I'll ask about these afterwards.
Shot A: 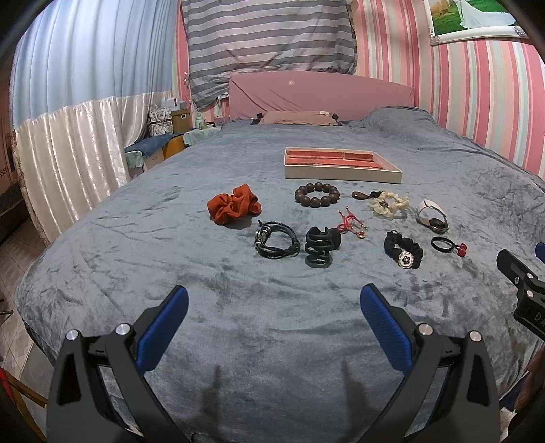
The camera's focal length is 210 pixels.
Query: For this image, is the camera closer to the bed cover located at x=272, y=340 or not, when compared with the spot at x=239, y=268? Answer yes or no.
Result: yes
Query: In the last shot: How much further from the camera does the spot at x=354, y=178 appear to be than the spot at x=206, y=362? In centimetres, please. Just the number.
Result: 36.1
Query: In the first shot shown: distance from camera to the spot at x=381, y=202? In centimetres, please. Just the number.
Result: 36.4
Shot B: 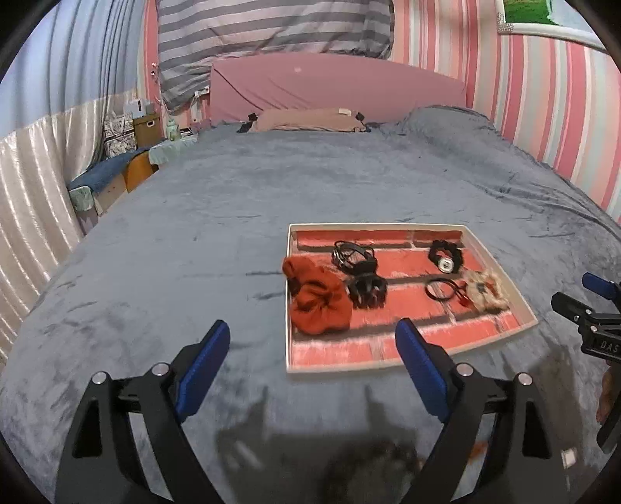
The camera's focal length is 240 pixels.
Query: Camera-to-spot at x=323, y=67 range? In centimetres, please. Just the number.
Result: 128.3
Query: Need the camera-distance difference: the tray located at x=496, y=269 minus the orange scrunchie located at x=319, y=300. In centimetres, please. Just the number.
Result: 5.4
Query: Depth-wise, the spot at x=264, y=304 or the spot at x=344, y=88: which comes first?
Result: spot at x=264, y=304
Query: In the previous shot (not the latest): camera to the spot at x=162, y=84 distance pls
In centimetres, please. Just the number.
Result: 179.0
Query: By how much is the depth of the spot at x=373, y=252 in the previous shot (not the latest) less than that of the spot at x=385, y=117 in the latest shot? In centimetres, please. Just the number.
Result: 117.5
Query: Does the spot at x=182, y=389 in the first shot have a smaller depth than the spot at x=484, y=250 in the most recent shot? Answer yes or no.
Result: yes
